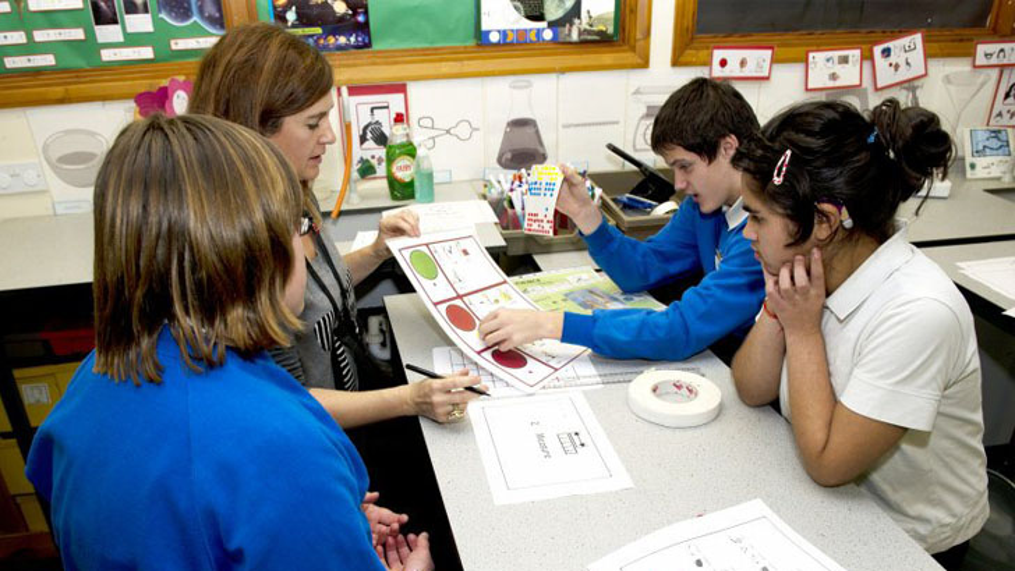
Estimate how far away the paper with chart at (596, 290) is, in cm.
174.2
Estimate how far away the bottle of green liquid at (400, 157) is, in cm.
225.6
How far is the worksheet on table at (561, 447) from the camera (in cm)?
116.5
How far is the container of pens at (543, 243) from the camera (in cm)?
205.3
